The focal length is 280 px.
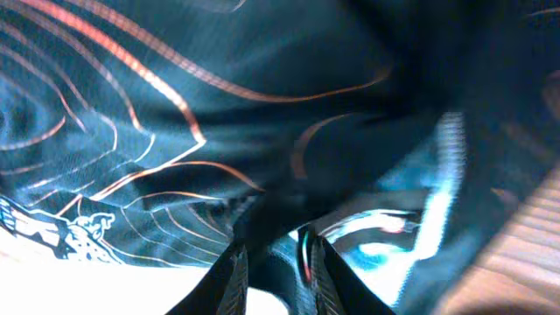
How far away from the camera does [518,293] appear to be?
0.14 meters

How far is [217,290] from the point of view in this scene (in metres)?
0.06

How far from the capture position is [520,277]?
140 millimetres

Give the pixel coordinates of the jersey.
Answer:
(175,104)

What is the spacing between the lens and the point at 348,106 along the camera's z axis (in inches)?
4.17

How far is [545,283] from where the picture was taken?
0.14 m

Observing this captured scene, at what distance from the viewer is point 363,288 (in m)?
0.06

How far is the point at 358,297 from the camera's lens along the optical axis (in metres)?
0.06

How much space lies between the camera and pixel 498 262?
0.14 m
